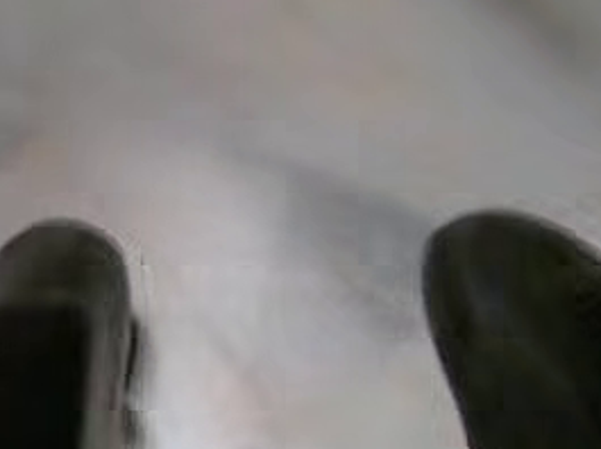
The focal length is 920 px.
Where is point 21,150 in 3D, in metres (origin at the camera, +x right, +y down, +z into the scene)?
(-0.186, -0.050, 0.595)

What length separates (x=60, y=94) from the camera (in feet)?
1.971

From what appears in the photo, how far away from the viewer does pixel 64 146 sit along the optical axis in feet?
1.973

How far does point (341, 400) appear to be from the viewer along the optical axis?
638 millimetres

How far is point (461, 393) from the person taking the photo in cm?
9.7

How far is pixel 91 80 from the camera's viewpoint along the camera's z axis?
1.985 ft

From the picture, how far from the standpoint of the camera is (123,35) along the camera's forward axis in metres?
0.610

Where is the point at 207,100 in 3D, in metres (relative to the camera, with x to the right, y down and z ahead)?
(-0.063, -0.084, 0.622)

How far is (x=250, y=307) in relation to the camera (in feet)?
2.057

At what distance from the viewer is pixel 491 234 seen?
0.098 meters

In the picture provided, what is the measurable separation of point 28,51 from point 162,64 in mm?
91

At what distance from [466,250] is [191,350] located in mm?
535

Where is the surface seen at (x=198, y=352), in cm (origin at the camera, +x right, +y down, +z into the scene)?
(-6.9, 8.7, 61.9)

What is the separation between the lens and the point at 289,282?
0.633 meters
